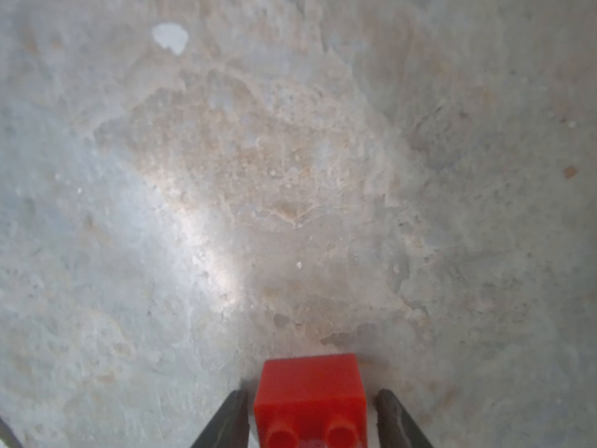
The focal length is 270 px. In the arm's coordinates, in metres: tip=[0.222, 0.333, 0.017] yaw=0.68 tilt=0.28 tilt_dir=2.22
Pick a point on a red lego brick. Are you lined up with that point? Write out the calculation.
Red lego brick: pixel (311, 393)
Spot straight below the gripper: (310, 402)
Error right in the picture ~ 0.000 m
Error up in the picture ~ 0.016 m
Picture right, in the arm's axes = (cos(yaw), sin(yaw)) = (cos(0.68), sin(0.68)) = (0.778, 0.629)
Picture up, in the arm's axes = (-sin(yaw), cos(yaw)) = (-0.629, 0.778)
Move = error right * picture right + error up * picture up = 0.000 * (0.778, 0.629) + 0.016 * (-0.629, 0.778) = (-0.010, 0.012) m
New position = tip + move = (0.222, 0.333) + (-0.010, 0.012) = (0.212, 0.345) m
Length of the move = sqrt((-0.010)**2 + 0.012**2) = 0.016 m
Lined up (within 0.02 m)? 0.016 < 0.02, so yes
